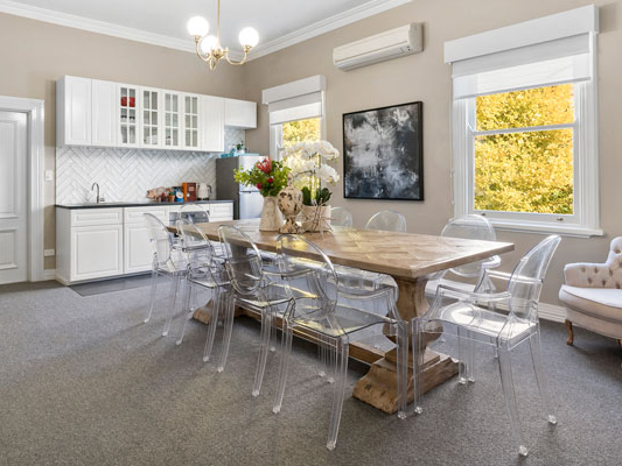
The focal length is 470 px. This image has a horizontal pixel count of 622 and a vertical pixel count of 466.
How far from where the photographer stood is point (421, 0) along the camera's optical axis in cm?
480

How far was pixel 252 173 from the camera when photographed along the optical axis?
11.1 ft

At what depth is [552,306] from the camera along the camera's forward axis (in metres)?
4.17

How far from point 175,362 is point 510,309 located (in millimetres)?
1939

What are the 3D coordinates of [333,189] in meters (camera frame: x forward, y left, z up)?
(5.82, -0.25, 0.53)

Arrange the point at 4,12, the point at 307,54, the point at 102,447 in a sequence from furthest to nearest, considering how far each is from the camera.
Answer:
the point at 307,54 > the point at 4,12 > the point at 102,447

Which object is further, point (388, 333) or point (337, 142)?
point (337, 142)

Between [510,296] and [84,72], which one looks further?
[84,72]

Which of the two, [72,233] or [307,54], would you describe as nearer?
[72,233]

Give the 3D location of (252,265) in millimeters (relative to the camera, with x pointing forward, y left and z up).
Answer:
(2814, 358, -193)

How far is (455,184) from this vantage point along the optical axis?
4.65m

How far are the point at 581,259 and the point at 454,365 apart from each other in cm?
179

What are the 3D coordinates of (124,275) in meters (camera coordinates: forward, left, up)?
(5.42, 2.24, -0.51)

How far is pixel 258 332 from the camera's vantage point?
11.8 ft

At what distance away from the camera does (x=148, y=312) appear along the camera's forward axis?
4.00 m

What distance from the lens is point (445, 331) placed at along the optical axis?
3650 millimetres

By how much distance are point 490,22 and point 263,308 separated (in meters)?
3.38

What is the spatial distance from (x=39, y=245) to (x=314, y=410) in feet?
13.9

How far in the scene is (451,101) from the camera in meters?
4.64

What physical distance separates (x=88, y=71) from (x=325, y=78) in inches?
112

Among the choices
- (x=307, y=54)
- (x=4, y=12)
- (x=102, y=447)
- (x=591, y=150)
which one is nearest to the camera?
(x=102, y=447)

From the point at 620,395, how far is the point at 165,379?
2484 millimetres

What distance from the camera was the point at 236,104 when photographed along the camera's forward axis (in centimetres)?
652
